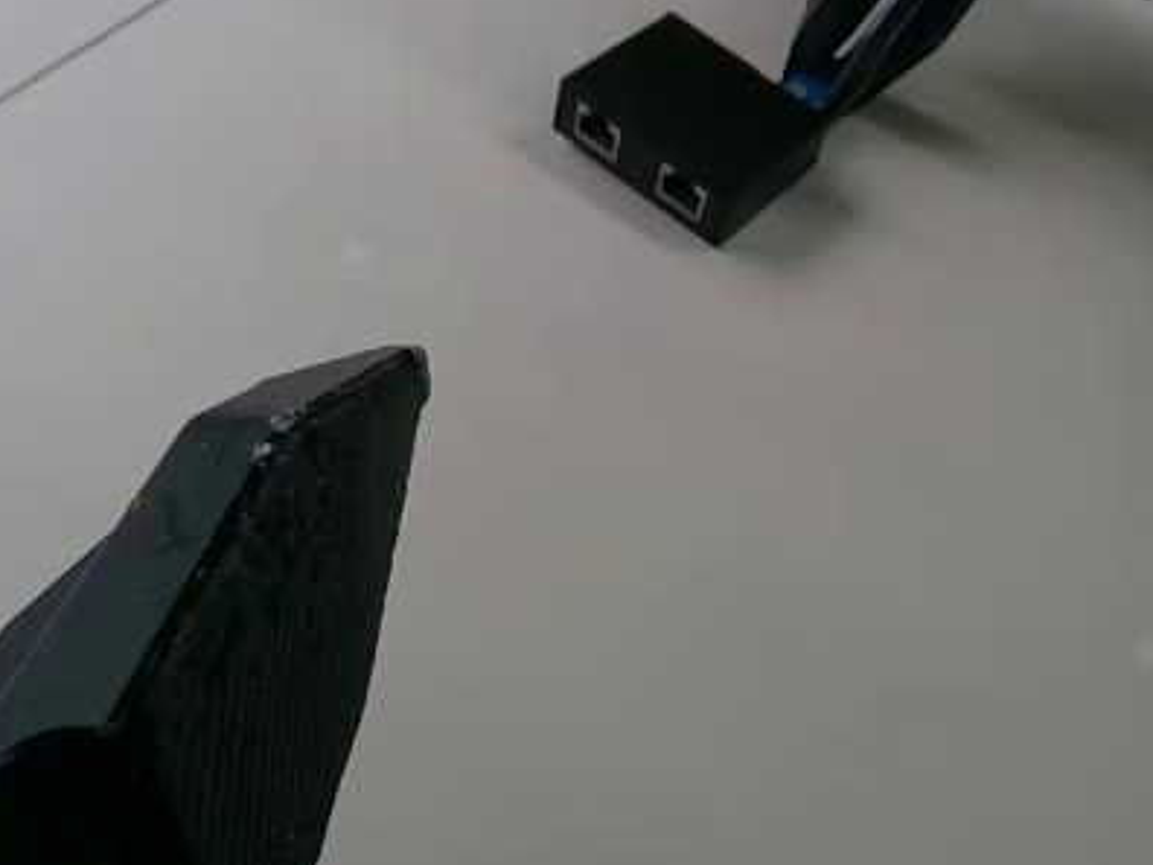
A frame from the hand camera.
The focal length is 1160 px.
Q1. What does the small black box seen at x=671, y=112 measure across? Report lengths in cm.
A1. 5.7

